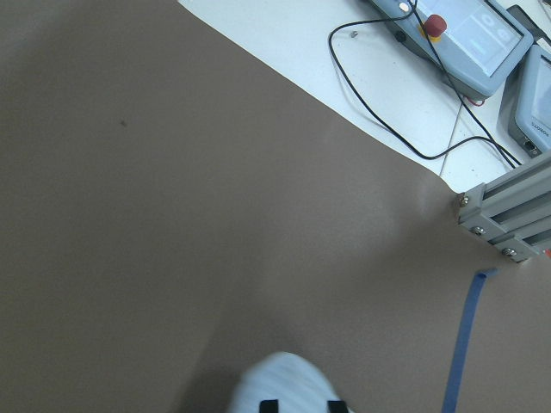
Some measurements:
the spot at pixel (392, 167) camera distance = 33cm
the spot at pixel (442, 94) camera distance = 57cm
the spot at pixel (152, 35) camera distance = 30cm
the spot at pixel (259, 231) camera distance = 26cm
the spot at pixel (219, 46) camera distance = 31cm
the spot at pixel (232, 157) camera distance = 28cm
